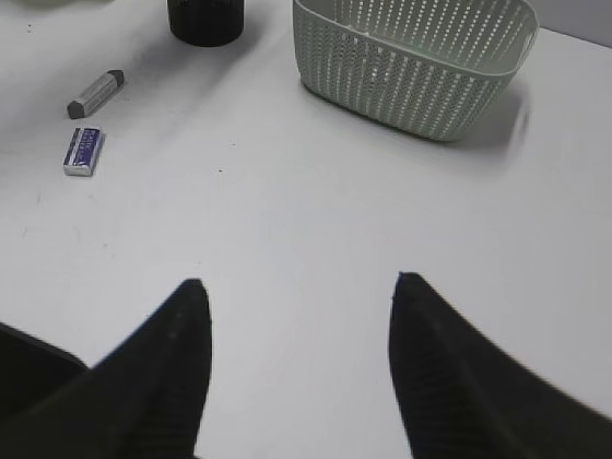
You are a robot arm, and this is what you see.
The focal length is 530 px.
[request] How far into the scene is the pen holder at (206, 9), counting from the camera? Roughly is fine. Tell me briefly.
[reply] 0.52 metres from the camera.
[request] Of the point at (346, 421) and the stick at (95, 94), which lies nearer to the camera? Tell me briefly.
[reply] That's the point at (346, 421).
[request] What is the depth value of the basket at (411, 53)? Roughly is fine. Tell me briefly.
[reply] 0.42 metres, roughly.
[request] Could you check if the eraser at (84, 150) is closer to the camera than 0.7 metres? Return a boolean.
[reply] true
[request] Give the depth of the point at (355, 230) relative to the camera. Roughly is fine. Tell me briefly.
[reply] Looks like 0.43 metres.
[request] Would you say the point at (608, 351) sits under 0.2 metres away from the camera? Return a boolean.
[reply] false
